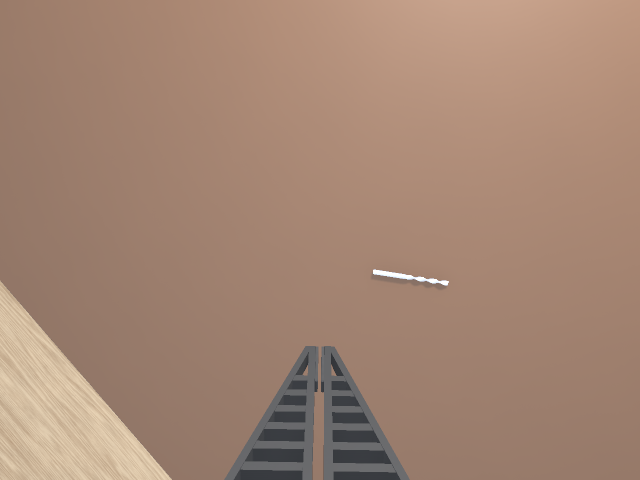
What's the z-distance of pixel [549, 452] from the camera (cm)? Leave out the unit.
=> 37.0
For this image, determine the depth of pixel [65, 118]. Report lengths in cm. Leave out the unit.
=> 40.9
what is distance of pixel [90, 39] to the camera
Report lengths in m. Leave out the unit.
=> 0.401
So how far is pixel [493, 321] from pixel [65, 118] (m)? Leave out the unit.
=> 0.435
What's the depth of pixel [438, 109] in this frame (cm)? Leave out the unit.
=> 36.5
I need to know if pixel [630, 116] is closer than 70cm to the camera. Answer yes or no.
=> yes
